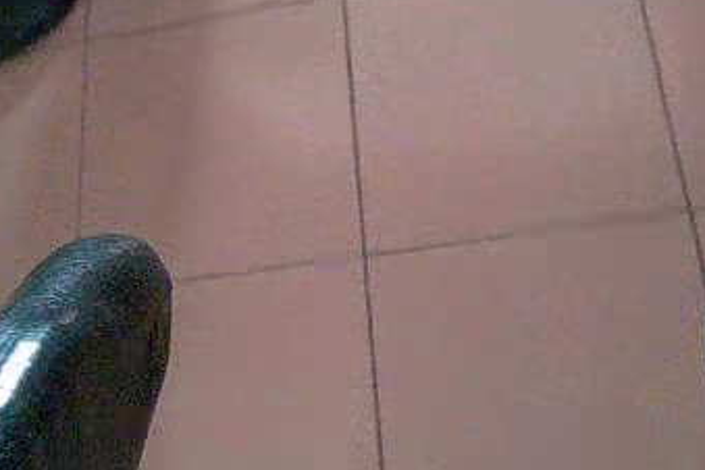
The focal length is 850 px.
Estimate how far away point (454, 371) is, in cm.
75.2
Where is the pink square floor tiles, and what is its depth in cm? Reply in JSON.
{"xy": [504, 94], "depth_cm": 82.6}
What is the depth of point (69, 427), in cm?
7.0
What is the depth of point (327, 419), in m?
0.761
